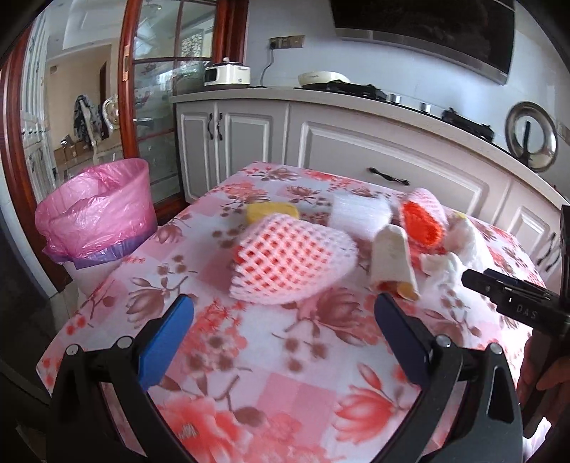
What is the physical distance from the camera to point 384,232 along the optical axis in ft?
0.823

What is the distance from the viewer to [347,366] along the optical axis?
0.154 m

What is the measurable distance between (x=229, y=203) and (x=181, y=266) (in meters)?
0.153

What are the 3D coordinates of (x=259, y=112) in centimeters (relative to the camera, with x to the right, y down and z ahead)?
(-9.2, -45.1, 71.8)

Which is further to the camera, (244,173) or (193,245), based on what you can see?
(244,173)

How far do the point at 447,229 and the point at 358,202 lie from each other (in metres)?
0.147

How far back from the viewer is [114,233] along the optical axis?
231mm

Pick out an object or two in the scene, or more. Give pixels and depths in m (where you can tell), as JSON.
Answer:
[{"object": "pink bag", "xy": [100, 210], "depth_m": 0.202}, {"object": "glass door", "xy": [157, 107]}, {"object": "pink foam fruit net", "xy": [292, 260]}, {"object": "orange core", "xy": [424, 217], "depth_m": 0.267}, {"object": "floral tablecloth", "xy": [285, 356], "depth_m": 0.161}, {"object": "white tissue packet", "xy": [392, 260], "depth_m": 0.213}]

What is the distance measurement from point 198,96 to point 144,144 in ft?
1.725

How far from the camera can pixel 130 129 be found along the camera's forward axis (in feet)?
2.932

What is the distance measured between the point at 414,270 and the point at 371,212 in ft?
0.320

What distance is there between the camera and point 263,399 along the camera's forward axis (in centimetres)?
13.0

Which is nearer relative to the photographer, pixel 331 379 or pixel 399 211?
pixel 331 379

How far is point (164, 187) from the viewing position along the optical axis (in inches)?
52.57

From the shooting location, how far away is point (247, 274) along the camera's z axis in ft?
0.561

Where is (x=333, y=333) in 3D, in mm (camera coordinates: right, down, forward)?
(44, 89, 181)

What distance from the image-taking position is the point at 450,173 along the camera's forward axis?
1.508 ft

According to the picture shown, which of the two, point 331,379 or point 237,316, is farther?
point 237,316
